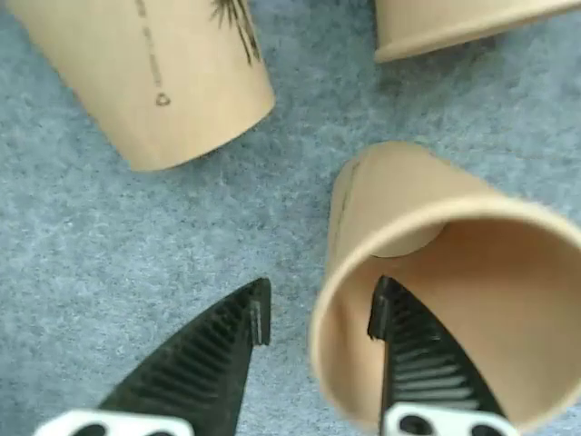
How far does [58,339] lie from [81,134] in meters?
0.113

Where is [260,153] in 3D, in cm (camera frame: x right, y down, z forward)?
(-1.2, -2.7, 18.0)

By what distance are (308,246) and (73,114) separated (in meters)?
0.117

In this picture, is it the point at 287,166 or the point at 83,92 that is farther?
the point at 287,166

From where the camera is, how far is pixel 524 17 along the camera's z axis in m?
0.102

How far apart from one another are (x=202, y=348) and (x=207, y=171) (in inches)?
3.93

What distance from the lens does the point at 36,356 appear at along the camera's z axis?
22.3cm

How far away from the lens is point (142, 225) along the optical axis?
0.632 ft

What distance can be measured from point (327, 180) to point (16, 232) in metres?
0.147

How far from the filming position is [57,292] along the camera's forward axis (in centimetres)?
20.7

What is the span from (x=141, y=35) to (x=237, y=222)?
0.103m

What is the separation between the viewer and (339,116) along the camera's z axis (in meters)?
0.175

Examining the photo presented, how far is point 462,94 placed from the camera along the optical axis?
170mm

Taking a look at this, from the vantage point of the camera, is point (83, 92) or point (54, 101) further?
point (54, 101)

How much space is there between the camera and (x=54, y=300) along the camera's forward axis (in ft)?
0.685

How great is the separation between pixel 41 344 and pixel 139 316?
0.189 ft

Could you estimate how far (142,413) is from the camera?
80 mm

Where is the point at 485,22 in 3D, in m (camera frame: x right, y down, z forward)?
(0.050, -0.048, 0.104)

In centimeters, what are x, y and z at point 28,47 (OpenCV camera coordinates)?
(-10.2, -6.6, 16.3)

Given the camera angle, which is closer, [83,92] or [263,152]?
[83,92]

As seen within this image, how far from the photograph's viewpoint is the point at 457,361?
0.091 m
